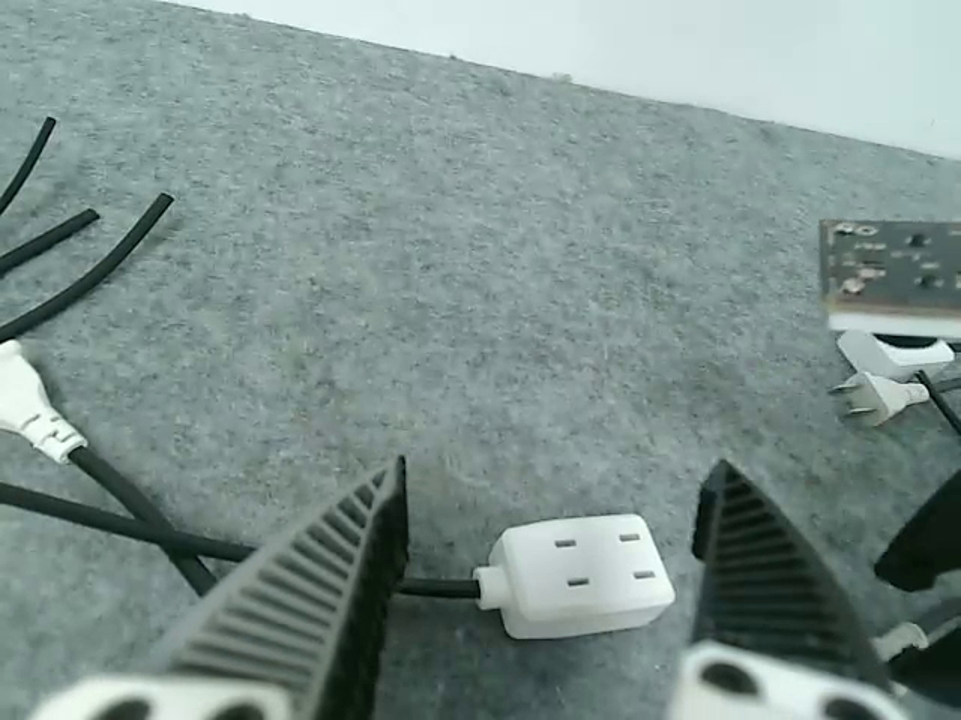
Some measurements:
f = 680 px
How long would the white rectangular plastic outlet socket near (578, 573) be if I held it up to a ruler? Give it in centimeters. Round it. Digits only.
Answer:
5
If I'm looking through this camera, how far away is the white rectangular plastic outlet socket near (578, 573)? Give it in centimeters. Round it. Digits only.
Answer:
19
